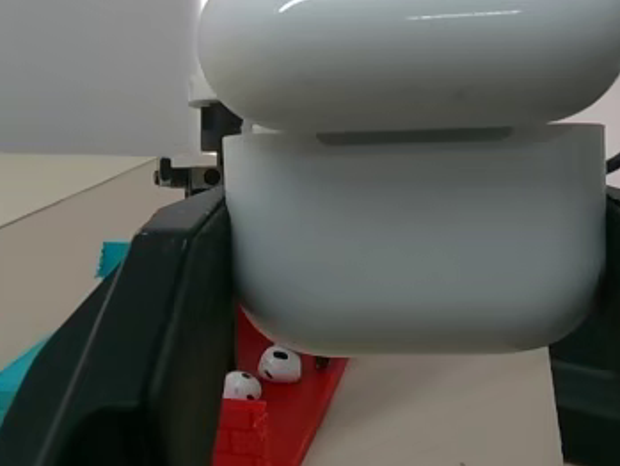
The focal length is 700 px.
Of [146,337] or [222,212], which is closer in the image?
[146,337]

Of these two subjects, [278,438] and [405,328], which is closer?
[405,328]

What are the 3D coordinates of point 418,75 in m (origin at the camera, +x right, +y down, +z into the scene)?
(0.012, -0.017, 0.074)

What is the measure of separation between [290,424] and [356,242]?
0.181 metres

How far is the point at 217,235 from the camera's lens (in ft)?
0.290

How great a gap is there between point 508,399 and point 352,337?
199 mm

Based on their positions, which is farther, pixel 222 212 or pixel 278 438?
pixel 278 438

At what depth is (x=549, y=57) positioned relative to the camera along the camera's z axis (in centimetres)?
7.2

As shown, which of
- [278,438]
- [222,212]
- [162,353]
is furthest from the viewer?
[278,438]

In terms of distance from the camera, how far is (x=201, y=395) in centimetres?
7.9

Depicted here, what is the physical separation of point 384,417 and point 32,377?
0.208 meters

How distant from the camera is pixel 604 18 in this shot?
72 mm

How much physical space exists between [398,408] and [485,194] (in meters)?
0.196

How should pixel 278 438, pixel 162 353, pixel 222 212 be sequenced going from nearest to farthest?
pixel 162 353 < pixel 222 212 < pixel 278 438

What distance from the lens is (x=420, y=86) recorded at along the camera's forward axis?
2.95 inches

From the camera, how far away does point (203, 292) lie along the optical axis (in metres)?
0.081

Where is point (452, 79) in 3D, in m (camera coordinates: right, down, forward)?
(0.015, -0.017, 0.074)

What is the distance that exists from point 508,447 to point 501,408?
0.081ft

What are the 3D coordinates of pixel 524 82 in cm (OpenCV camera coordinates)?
(2.3, -1.6, 7.4)

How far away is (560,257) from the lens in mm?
83

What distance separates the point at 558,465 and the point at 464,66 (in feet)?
0.632

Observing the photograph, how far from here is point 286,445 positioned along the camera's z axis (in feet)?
0.789

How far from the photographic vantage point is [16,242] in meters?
0.483
